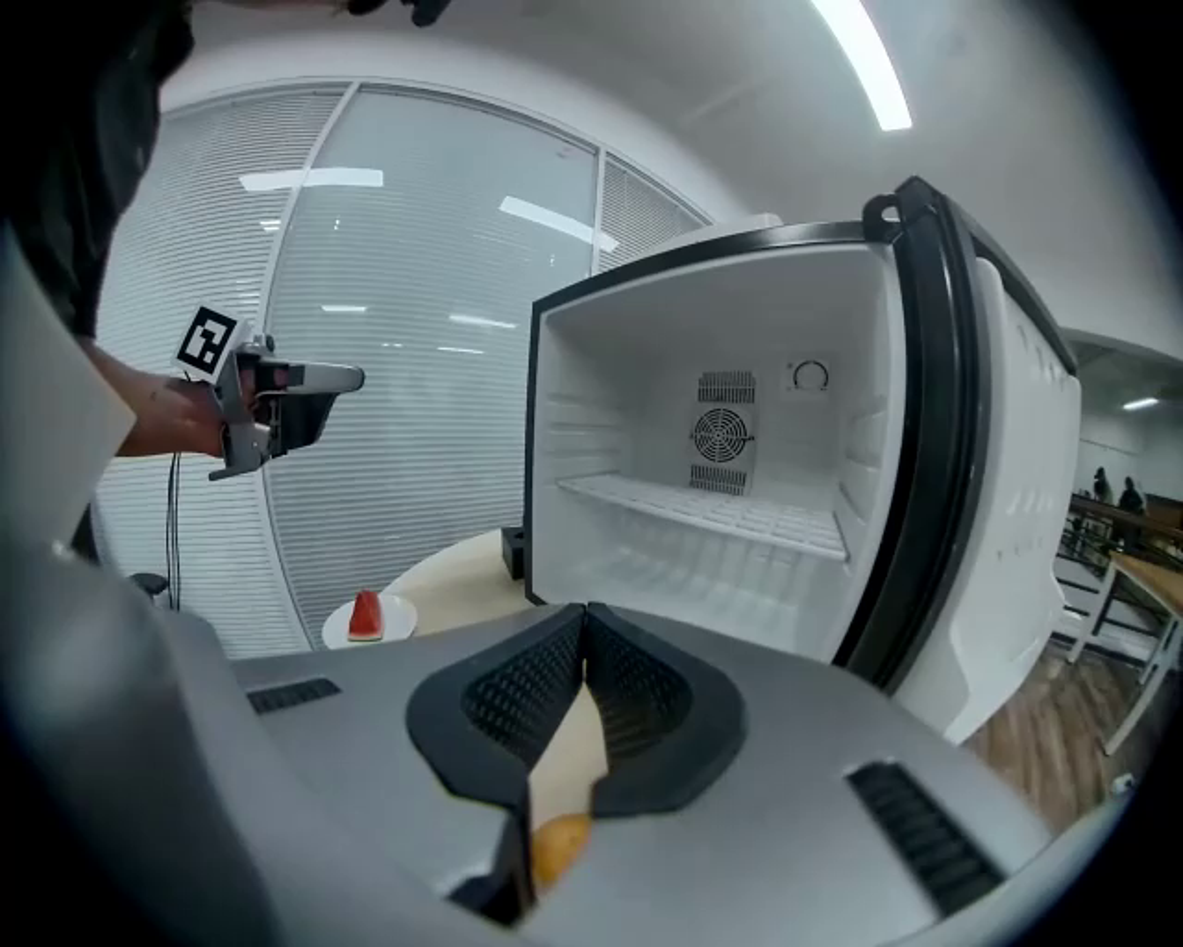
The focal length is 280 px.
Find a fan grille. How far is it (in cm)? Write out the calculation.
Pixel: (721, 435)
Opposite edges: (702, 416), (740, 454)
Size in the image = sqrt((740 - 702)**2 + (454 - 416)**2) = 54 px
True size ~ 8.1 cm
Depth = focal length * true size / size in the image = 280 * 8.1 / 54 = 42.0 cm
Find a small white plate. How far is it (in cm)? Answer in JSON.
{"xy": [400, 616], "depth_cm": 36.6}
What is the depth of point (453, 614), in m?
0.41
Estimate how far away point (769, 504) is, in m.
0.36
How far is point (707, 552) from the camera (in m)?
0.43
